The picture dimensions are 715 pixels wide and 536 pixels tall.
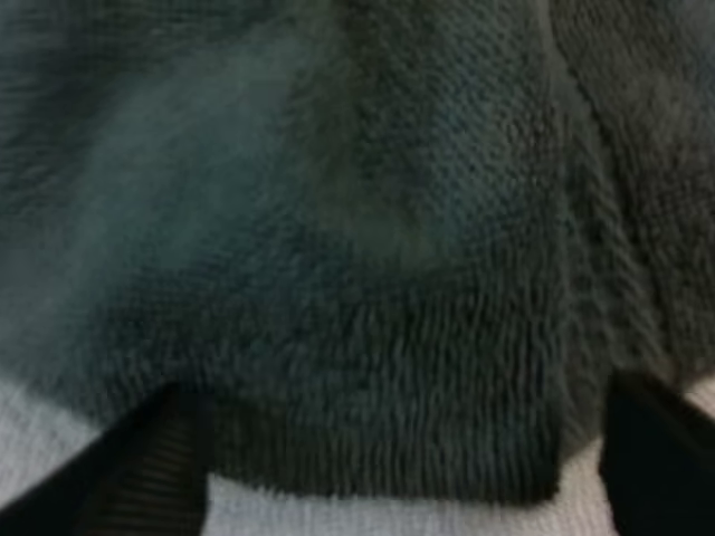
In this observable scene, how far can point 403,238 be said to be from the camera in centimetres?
12.6

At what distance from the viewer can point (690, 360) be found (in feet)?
0.420

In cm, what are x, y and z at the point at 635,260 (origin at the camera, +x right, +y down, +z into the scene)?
(5.0, -0.3, 12.7)

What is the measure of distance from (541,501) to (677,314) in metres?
0.043

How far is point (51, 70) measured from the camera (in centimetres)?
13.3

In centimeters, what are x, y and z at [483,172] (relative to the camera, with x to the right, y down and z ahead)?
(2.2, -2.0, 12.5)

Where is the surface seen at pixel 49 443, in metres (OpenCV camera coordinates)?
(-0.059, 0.031, 0.129)

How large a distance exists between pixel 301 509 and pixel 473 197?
0.217 ft

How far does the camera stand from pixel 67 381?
129mm

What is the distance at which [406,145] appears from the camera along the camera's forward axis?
0.128m

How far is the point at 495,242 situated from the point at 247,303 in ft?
0.155

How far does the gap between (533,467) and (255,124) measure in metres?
0.082

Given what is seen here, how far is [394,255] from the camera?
4.95 inches

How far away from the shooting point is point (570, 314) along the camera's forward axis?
0.412 feet

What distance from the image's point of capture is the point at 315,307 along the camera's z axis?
4.98 inches

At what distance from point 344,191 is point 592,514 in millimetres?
75

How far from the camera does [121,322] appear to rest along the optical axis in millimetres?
127

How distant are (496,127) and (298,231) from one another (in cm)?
4.1
